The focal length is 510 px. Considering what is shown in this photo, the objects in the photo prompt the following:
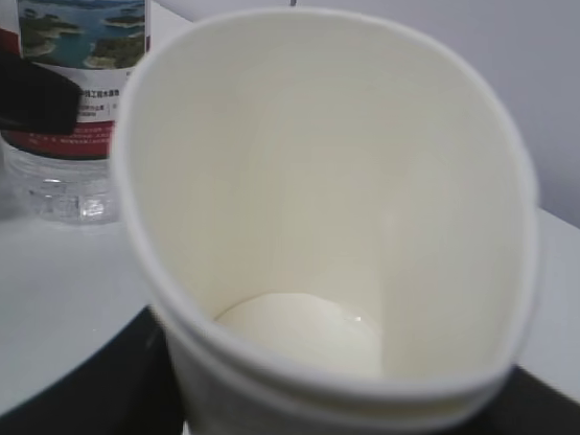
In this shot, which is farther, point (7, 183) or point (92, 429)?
point (7, 183)

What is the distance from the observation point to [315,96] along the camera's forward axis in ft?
0.34

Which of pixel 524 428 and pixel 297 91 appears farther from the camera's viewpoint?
pixel 297 91

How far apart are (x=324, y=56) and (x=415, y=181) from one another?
3.0cm

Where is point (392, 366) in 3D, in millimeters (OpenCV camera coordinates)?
(22, 32, 112)

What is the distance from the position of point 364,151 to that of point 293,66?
0.93 inches

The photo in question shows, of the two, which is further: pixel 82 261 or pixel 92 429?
pixel 82 261

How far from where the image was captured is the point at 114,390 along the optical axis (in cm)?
7.6

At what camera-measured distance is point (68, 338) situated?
0.651 ft

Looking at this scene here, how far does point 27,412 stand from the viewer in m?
0.07

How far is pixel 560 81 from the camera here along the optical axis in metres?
0.37

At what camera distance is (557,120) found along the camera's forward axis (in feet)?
1.24

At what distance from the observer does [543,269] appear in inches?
11.39

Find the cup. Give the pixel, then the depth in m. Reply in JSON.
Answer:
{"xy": [325, 210], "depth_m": 0.124}

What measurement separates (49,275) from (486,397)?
0.20 meters

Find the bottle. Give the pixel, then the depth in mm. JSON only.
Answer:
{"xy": [65, 43], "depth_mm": 198}

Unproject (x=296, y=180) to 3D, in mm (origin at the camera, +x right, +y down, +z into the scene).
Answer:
(1, -9, 118)

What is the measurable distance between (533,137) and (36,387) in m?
0.37

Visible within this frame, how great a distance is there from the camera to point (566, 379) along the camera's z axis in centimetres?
22.3
